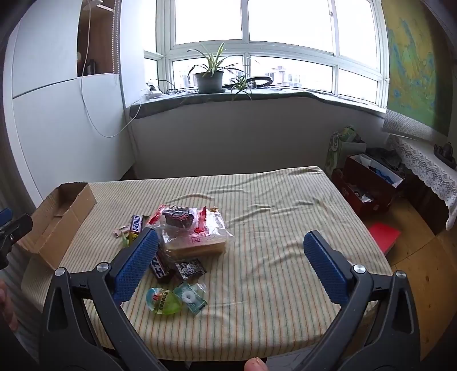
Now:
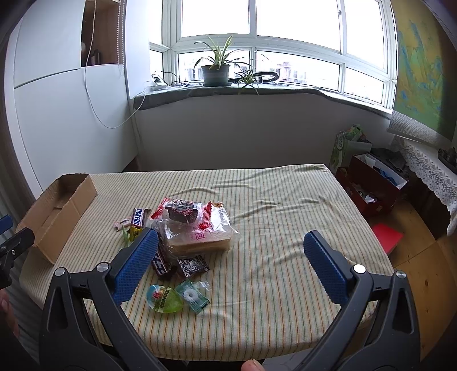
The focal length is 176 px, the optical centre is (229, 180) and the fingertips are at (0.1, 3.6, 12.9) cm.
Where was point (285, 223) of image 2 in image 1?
[280, 225]
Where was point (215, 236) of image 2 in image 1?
[210, 240]
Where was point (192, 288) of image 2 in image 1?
[189, 290]
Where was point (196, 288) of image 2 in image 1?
[194, 290]
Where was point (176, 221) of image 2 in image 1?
[173, 226]
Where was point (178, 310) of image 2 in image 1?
[177, 311]
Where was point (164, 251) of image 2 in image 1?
[162, 256]
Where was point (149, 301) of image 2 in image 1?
[149, 304]
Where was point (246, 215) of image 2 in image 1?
[241, 219]
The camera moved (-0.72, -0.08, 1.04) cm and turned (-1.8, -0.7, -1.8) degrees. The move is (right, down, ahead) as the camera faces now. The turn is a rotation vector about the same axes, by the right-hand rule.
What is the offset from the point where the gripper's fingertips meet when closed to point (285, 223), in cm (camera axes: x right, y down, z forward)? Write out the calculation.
Same point in image 1: (280, 225)
Lens distortion: small
Corrected for the turn = (280, 225) rotated by (1.8, 0.7, 1.8) degrees = (281, 221)
Parallax in x = 281 - 285 = -4 px, too small to triangulate
Depth ≈ 31.4 cm
Right of the camera ≈ 10.6 cm
Down from the camera ≈ 8.1 cm
Offset = (right, down, depth) - fingertips = (10.6, 8.1, 31.4) - (0.1, 3.6, 12.9) = (10.5, 4.5, 18.5) cm
Between the fingers? no
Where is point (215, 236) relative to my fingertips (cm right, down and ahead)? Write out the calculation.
Same point in image 1: (210, 240)
Lens distortion: small
Corrected for the turn = (210, 240) rotated by (1.8, 0.7, 1.8) degrees = (211, 233)
Parallax in x = 211 - 215 = -4 px, too small to triangulate
Depth ≈ 24.7 cm
Right of the camera ≈ -2.1 cm
Down from the camera ≈ 8.2 cm
Offset = (right, down, depth) - fingertips = (-2.1, 8.2, 24.7) - (0.1, 3.6, 12.9) = (-2.2, 4.6, 11.8) cm
Between the fingers? no
